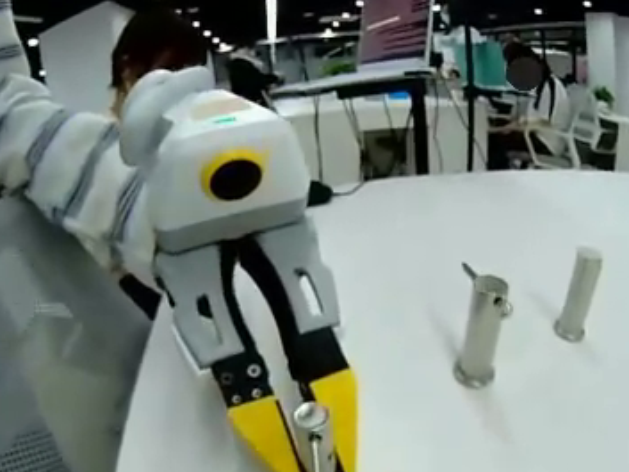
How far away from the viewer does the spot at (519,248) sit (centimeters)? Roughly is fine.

35 cm

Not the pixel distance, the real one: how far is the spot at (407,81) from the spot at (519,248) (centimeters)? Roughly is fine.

43 cm

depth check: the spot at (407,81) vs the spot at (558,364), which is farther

the spot at (407,81)

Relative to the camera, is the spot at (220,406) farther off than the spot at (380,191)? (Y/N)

N

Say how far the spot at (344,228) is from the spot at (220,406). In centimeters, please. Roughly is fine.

26 cm

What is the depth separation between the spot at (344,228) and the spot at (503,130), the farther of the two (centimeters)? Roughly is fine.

158 cm

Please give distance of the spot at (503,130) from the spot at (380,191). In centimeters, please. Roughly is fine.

188 cm

